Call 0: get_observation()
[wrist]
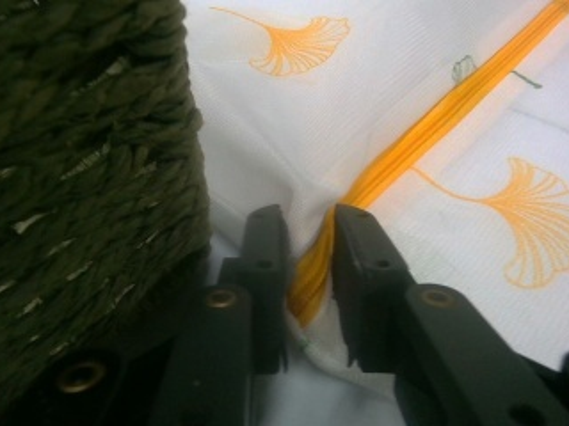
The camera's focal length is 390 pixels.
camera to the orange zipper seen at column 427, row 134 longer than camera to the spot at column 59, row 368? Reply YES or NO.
YES
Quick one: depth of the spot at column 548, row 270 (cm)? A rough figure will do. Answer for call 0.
12 centimeters
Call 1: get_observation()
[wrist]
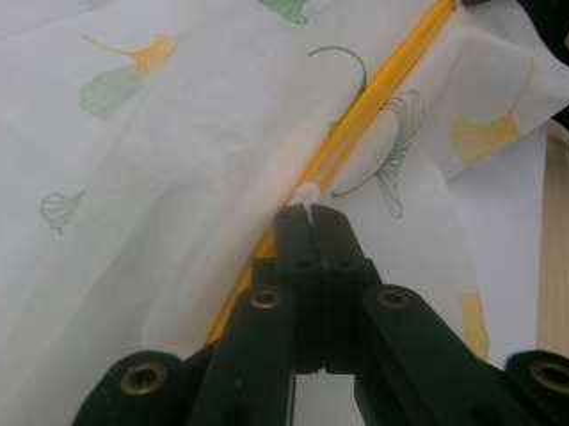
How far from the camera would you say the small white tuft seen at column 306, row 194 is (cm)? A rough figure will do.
13 centimeters
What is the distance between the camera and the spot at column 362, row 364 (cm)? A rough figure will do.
7 centimeters
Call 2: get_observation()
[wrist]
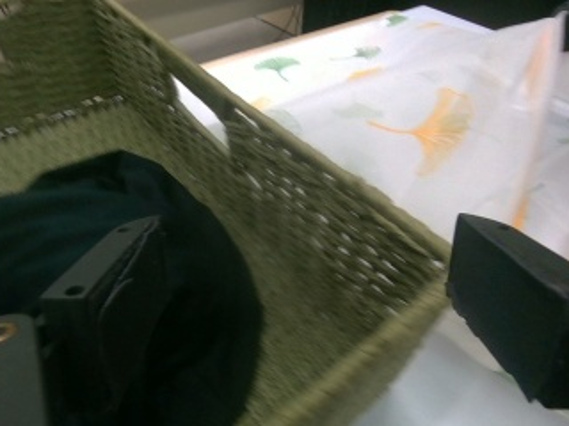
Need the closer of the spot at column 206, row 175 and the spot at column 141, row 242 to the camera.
The spot at column 141, row 242
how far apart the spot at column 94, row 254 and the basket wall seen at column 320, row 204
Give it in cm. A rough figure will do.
13 centimeters
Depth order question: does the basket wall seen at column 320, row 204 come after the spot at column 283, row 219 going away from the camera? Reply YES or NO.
NO
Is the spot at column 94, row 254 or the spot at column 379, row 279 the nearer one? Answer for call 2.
The spot at column 94, row 254
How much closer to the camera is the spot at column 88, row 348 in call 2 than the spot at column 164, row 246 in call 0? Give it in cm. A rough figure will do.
2 centimeters
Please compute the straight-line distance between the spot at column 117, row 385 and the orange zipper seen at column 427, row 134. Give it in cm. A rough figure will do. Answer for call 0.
13 centimeters
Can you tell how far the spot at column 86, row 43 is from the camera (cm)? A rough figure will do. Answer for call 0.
4 centimeters
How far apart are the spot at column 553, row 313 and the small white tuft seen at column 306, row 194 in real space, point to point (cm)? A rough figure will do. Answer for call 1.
18 centimeters
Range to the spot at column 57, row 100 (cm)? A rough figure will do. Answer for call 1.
19 centimeters
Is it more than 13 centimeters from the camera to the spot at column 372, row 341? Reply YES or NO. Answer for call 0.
NO
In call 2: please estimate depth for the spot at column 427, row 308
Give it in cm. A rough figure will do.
12 centimeters
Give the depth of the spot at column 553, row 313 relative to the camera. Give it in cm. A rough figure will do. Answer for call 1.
22 centimeters
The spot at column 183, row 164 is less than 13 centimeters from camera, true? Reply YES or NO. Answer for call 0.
YES
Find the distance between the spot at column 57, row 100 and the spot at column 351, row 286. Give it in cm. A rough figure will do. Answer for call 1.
19 centimeters
